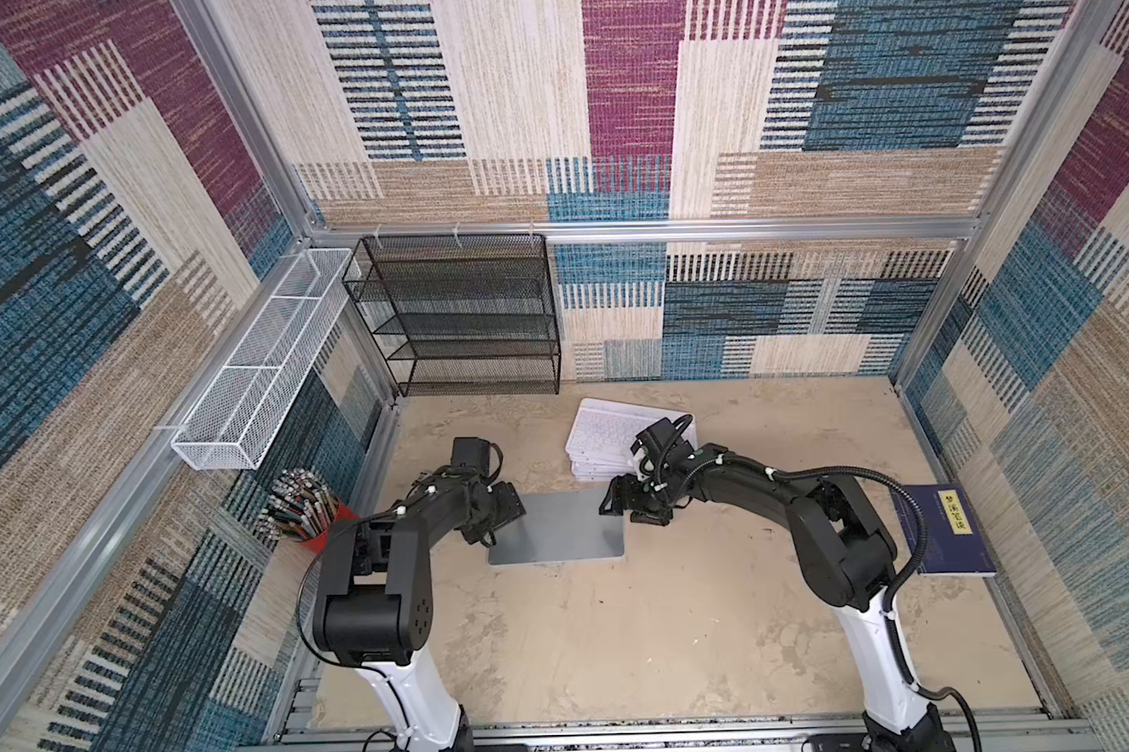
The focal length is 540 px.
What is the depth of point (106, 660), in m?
0.587
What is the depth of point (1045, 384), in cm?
84.4
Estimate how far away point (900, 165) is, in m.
0.892
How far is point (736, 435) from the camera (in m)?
1.139
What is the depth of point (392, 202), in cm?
92.3
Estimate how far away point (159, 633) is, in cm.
65.6
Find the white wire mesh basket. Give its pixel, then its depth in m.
(241, 408), 0.734 m
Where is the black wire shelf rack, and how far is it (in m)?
(447, 314), 1.120 m
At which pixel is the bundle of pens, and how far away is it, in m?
(301, 504), 0.834 m
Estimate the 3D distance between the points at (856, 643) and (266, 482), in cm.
88.7
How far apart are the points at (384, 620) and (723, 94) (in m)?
0.835
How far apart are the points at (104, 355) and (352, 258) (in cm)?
39.8
